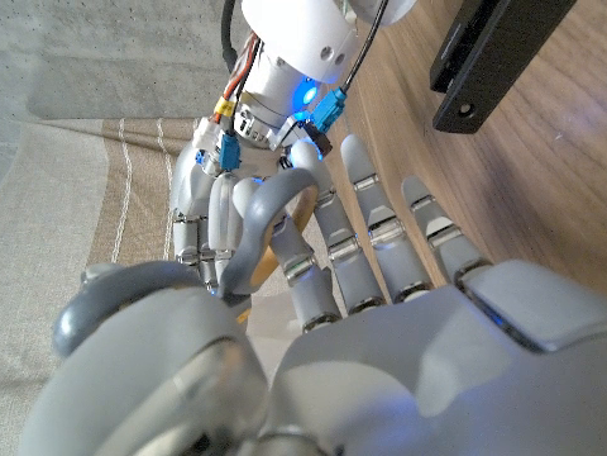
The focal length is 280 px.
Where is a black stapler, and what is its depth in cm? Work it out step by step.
Location: (488, 57)
Edge pixels: (453, 24), (520, 75)
Span in pixels = √((520 - 453)² + (75 - 24)²) = 84 px
Real span ≈ 5.6 cm
Depth = focal length · real span / span in pixels = 280 · 5.6 / 84 = 18.7 cm
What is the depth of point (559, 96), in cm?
15.9
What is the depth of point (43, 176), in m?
0.72
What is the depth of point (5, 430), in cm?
45.3
